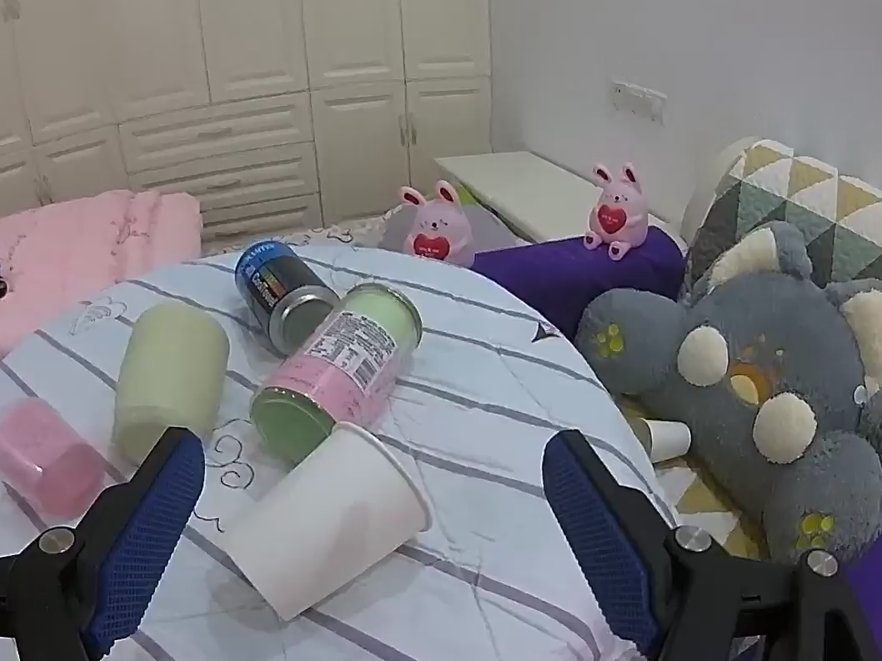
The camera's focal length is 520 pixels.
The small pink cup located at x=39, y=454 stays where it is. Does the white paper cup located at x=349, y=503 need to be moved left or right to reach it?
left
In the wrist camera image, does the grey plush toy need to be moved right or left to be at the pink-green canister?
left
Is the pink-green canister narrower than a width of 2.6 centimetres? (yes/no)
no
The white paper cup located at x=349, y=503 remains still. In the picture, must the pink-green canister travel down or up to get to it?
down
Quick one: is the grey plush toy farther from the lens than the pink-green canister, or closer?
farther
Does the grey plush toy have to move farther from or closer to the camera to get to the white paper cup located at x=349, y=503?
closer
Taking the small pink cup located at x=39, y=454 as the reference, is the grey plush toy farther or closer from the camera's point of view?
farther
